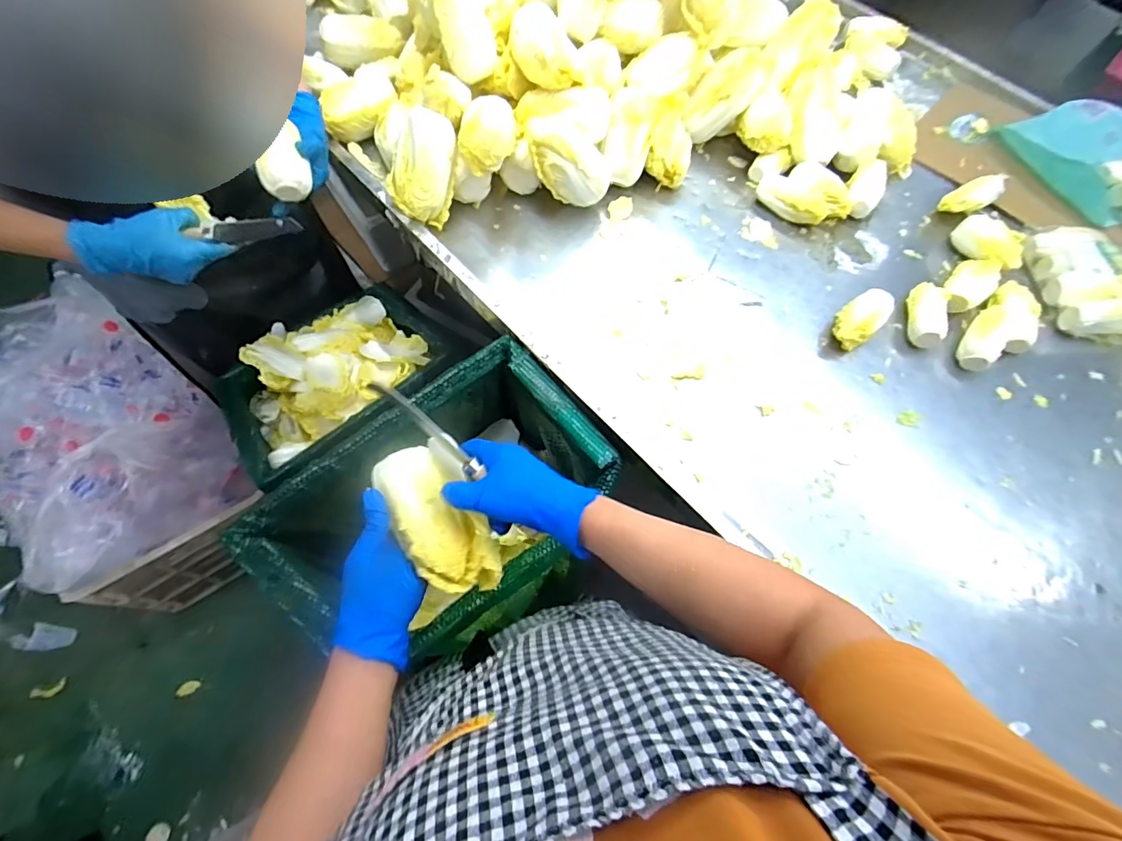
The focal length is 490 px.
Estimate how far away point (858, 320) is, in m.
0.656
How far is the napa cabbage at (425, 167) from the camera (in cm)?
70.5
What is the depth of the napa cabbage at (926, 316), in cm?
69.3
